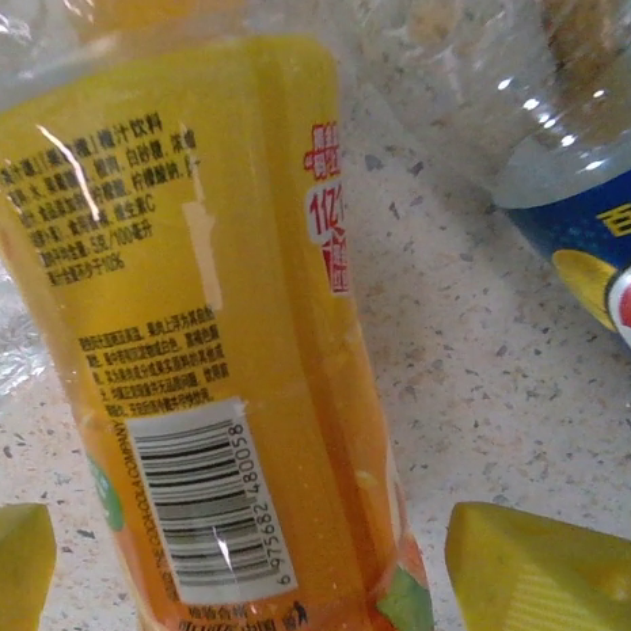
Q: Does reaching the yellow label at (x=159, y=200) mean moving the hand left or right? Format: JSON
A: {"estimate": "left"}
